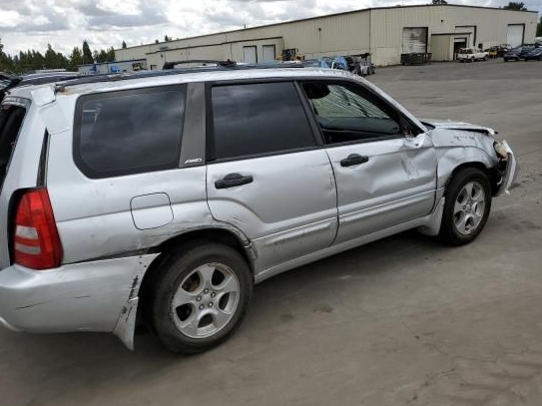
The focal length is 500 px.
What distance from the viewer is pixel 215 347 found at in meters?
3.21

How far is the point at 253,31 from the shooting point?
260 feet

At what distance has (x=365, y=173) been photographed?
12.2ft

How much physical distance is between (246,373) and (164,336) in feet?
1.74

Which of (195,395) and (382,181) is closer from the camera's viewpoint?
(195,395)

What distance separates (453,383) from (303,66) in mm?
2485

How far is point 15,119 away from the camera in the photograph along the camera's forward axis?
2959mm

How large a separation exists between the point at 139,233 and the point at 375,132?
2.21 m

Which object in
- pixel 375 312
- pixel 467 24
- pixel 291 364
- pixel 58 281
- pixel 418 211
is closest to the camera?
pixel 58 281

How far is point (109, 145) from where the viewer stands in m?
2.74

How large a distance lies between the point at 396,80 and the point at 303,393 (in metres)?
35.7

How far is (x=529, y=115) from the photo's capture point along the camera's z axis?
12.9m

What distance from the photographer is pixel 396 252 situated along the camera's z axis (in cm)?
459

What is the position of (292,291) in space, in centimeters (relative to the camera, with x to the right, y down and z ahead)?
(17, 70, 397)

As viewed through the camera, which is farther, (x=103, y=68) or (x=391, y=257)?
(x=103, y=68)

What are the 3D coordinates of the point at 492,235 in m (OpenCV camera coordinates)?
(2.14, 0.32, 4.87)

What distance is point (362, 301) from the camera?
3.72 meters

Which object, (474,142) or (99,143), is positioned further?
(474,142)

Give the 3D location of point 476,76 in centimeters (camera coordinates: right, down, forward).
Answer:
(1297, -799, 3196)

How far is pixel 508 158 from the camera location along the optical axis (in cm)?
484

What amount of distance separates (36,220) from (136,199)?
1.66ft

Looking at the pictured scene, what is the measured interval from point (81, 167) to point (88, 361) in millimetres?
1336

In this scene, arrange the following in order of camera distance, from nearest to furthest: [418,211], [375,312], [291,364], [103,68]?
[291,364], [375,312], [418,211], [103,68]
